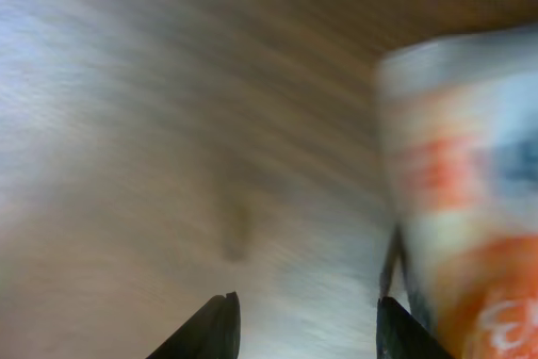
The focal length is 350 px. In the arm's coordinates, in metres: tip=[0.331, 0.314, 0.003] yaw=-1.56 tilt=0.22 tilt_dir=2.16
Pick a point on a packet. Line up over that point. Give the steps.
Packet: at (512, 102)
Spot straight below the gripper: (304, 290)
Gap right in the picture ≈ 0.038 m
Gap up in the picture ≈ 0.061 m
Picture right, in the arm's axes = (cos(yaw), sin(yaw)) = (cos(-1.56), sin(-1.56)) = (0.011, -1.000)
Picture up, in the arm's axes = (-sin(yaw), cos(yaw)) = (1.000, 0.011)
Move = gap right * picture right + gap up * picture up = 0.038 * (0.011, -1.000) + 0.061 * (1.000, 0.011) = (0.061, -0.037) m
Target = tip + move = (0.331, 0.314) + (0.061, -0.037) = (0.392, 0.277) m
Distance to move = sqrt(0.061^2 + (-0.037)^2) = 0.071 m
Lined up before moving (within 0.02 m)? 0.071 >= 0.02, so no
